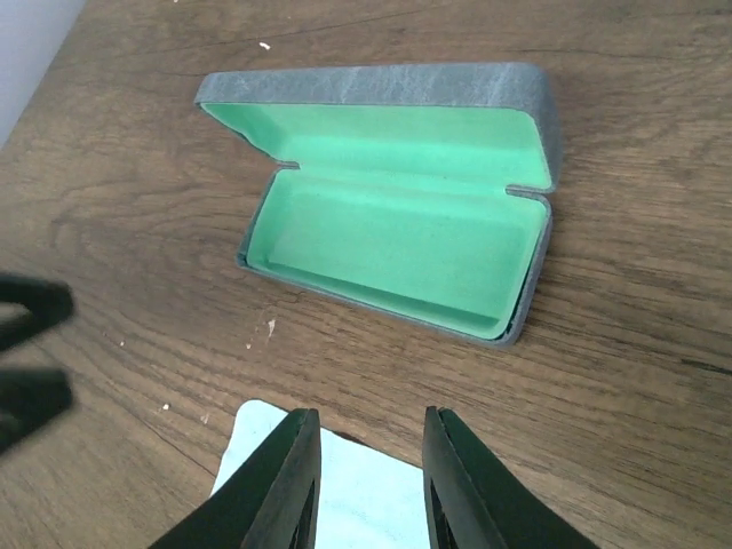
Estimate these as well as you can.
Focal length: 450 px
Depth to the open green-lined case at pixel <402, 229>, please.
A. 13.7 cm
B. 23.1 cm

B.

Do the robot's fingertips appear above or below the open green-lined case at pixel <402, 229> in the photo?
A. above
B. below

B.

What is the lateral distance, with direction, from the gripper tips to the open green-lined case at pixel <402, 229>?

Right 1.6 cm

